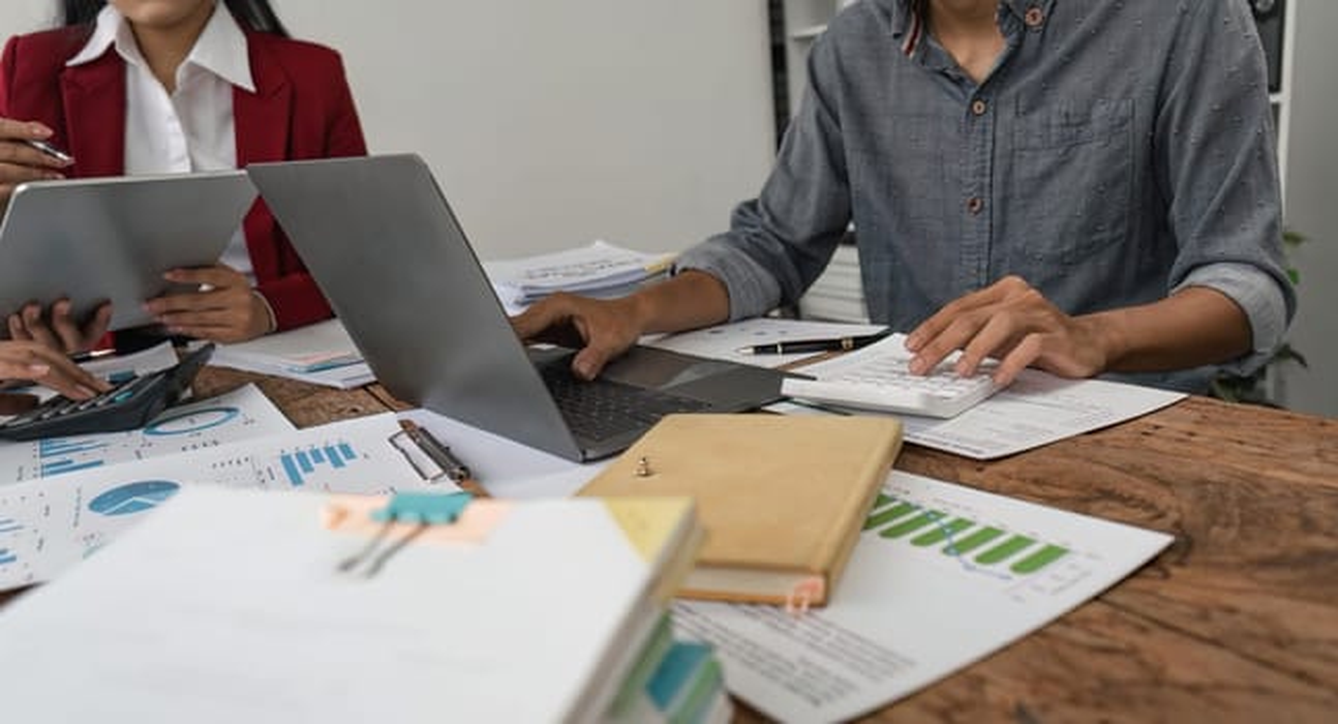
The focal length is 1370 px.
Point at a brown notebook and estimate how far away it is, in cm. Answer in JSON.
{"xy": [762, 497], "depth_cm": 65.9}
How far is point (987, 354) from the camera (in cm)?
87.8
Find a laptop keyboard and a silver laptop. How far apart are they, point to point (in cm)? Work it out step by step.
Laptop keyboard: at (611, 404), depth ≈ 90.9 cm
Silver laptop: at (466, 321), depth ≈ 81.5 cm
Difference across the image ≈ 9.7 cm
Depth difference = 90.9 - 81.5 = 9.4 cm
Straight-line distance = √(difference across the image² + depth difference²) = √(9.7² + 9.4²) = 13.5 cm
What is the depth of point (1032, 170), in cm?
118.9
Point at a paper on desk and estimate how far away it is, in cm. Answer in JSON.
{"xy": [1020, 416], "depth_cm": 82.5}
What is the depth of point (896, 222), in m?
1.30
